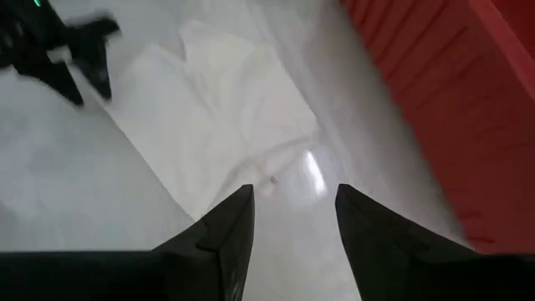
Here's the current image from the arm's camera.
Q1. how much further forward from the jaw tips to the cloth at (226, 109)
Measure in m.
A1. The forward distance from the fingertips along the gripper's axis to the cloth at (226, 109) is 0.355 metres.

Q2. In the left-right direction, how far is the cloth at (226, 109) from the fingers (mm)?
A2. Centering the tool tip on the cloth at (226, 109) calls for a sideways translation of 82 millimetres to the left.

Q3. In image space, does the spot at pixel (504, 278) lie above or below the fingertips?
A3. In the photo, the spot at pixel (504, 278) is below the fingertips.

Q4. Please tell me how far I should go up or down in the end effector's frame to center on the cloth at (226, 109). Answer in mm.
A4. For the arm to point straight at the cloth at (226, 109), its up/down shift in the gripper's own frame is 37 millimetres down.

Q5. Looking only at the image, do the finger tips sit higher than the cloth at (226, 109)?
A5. No.

